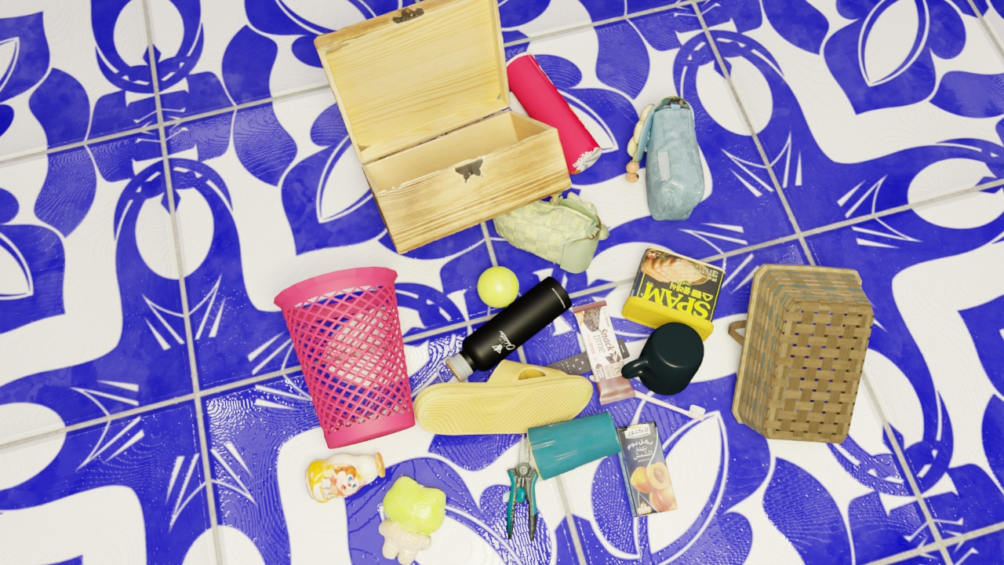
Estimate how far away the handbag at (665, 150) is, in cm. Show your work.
Opposite edges: (662, 99), (683, 220)
Real size: about 20.1 cm
Apparent size = sqrt((683 - 662)^2 + (220 - 99)^2) = 123 px
Focal length: about 720 px
Distance from the camera = focal length * real size / apparent size = 720 * 20.1 / 123 = 117.7 cm
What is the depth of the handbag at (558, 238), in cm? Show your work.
Opposite edges: (494, 217), (591, 262)
Real size: about 17.0 cm
Apparent size = sqrt((591 - 494)^2 + (262 - 217)^2) = 107 px
Distance from the camera = focal length * real size / apparent size = 720 * 17.0 / 107 = 114.4 cm
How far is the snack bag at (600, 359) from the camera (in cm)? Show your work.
Opposite edges: (588, 303), (618, 401)
Real size: about 15.6 cm
Apparent size = sqrt((618 - 588)^2 + (401 - 303)^2) = 102 px
Distance from the camera = focal length * real size / apparent size = 720 * 15.6 / 102 = 110.1 cm
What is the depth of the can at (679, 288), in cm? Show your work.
Opposite edges: (634, 281), (716, 306)
Real size: about 13.4 cm
Apparent size = sqrt((716 - 634)^2 + (306 - 281)^2) = 86 px
Distance from the camera = focal length * real size / apparent size = 720 * 13.4 / 86 = 112.2 cm
